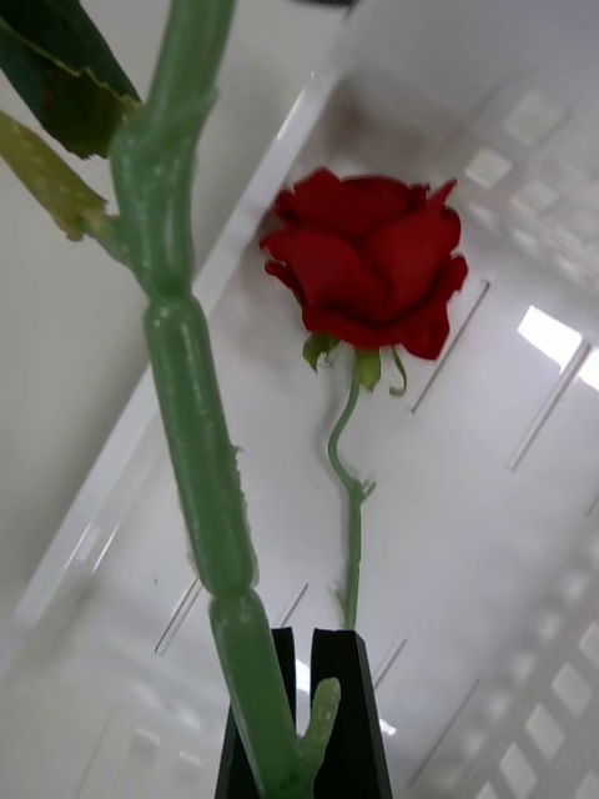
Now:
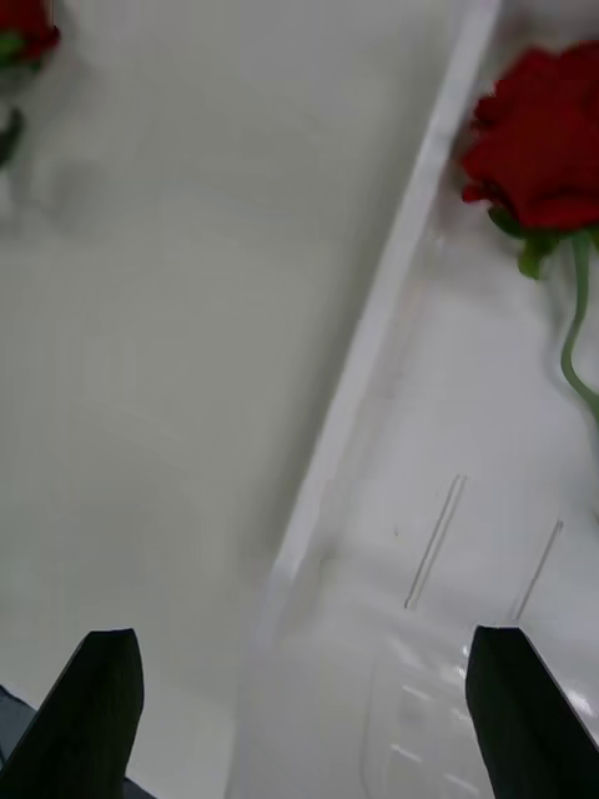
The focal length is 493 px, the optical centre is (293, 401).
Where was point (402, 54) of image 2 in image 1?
[243, 104]
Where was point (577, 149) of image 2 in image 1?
[352, 276]
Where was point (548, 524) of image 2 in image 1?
[294, 588]
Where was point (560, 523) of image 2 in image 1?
[307, 586]
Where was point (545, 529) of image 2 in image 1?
[291, 592]
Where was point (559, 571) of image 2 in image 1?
[297, 629]
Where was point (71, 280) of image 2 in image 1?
out of view
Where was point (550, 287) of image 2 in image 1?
[333, 374]
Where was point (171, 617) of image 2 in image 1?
out of view
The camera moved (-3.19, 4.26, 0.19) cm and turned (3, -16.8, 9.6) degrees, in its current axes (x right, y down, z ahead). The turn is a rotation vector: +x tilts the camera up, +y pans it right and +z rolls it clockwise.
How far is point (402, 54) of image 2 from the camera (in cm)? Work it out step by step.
Match in image 1: (243, 104)
Lens distortion: small
Corrected for the turn = (243, 104) rotated by (-3, 16.8, -9.6) degrees = (342, 138)
Disparity in y = 138 - 54 = 84 px
Pixels from centre = 138 - 401 = -263 px
Depth = (focal length * move down - pixels from centre * move ahead) / disparity = (493 * 4.26 - (-263) * 0.19) / 84 = (2100.18 - (-49.97)) / 84 = 2150.15 / 84 = 25.6 cm
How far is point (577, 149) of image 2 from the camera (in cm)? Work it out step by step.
Match in image 1: (352, 276)
Lens distortion: small
Corrected for the turn = (352, 276) rotated by (-3, 16.8, -9.6) degrees = (484, 274)
Disparity in y = 274 - 149 = 125 px
Pixels from centre = 274 - 401 = -127 px
Depth = (focal length * move down - pixels from centre * move ahead) / disparity = (493 * 4.26 - (-127) * 0.19) / 125 = (2100.18 - (-24.13)) / 125 = 2124.31 / 125 = 17.0 cm
